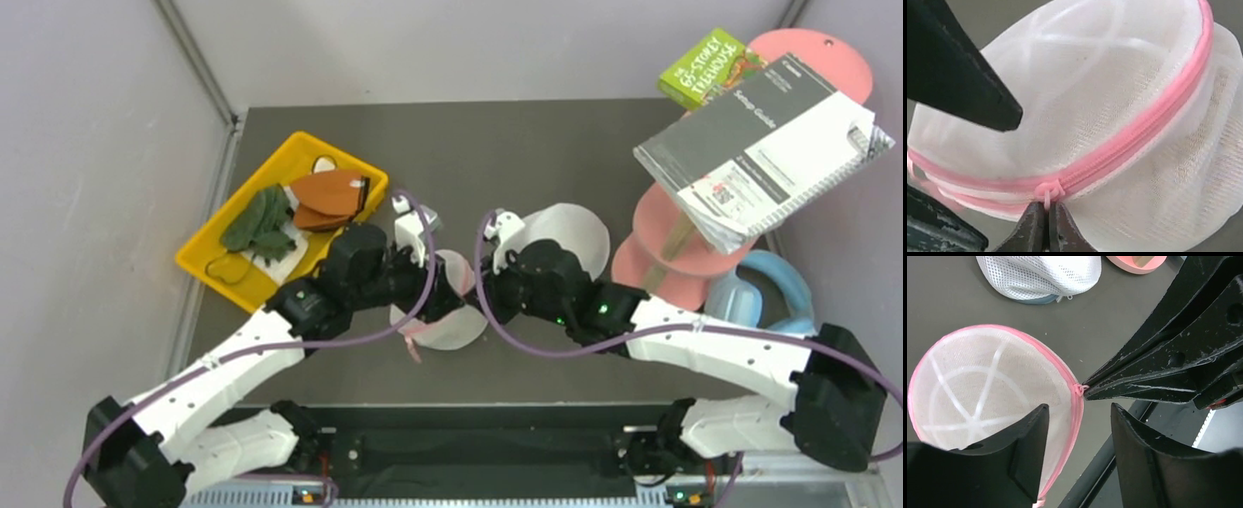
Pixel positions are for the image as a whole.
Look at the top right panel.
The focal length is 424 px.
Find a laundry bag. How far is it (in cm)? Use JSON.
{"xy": [1134, 109], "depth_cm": 15.1}
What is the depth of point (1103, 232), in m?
0.18
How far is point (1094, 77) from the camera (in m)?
0.16
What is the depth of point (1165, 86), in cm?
15.2
